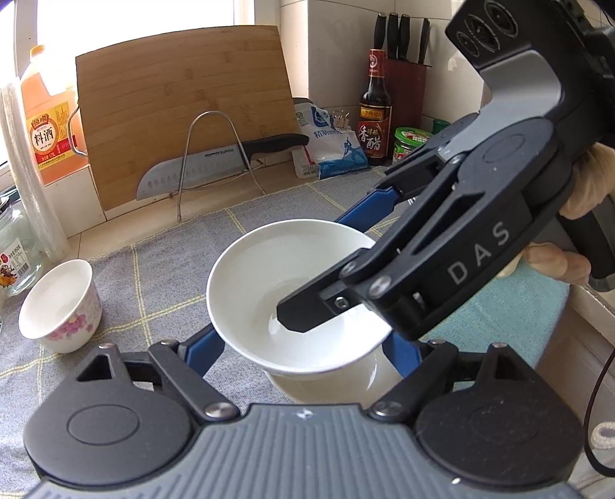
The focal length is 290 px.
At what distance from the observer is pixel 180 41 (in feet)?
1.05

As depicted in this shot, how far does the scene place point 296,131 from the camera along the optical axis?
48.5 centimetres

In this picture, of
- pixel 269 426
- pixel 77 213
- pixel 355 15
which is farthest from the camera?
pixel 355 15

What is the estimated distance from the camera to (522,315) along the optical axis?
0.26 meters

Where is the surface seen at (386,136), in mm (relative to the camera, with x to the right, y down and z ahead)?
(167, -245, 528)

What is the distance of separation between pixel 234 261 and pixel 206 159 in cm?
29.1

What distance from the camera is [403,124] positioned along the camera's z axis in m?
0.55

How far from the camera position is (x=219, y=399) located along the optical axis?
0.06 m

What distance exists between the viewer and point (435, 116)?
55.1 centimetres

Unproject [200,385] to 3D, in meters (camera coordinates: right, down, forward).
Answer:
(-0.028, 0.035, 0.070)

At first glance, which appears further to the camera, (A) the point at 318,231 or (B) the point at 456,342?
(B) the point at 456,342

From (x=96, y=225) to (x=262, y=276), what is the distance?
0.42 m

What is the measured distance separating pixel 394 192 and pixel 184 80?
37.5cm

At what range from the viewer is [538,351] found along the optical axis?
0.717ft

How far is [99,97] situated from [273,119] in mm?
295

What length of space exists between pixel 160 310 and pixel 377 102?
511mm

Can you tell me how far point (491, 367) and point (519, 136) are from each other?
0.07 metres

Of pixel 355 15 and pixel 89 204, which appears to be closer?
pixel 89 204

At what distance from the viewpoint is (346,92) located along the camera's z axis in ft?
1.84

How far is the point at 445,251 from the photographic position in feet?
0.21

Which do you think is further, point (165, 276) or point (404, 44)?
point (404, 44)

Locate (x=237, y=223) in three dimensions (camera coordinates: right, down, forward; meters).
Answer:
(-0.094, -0.048, 0.398)

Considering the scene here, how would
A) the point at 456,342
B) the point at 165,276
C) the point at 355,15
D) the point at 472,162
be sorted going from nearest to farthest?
the point at 472,162
the point at 456,342
the point at 165,276
the point at 355,15
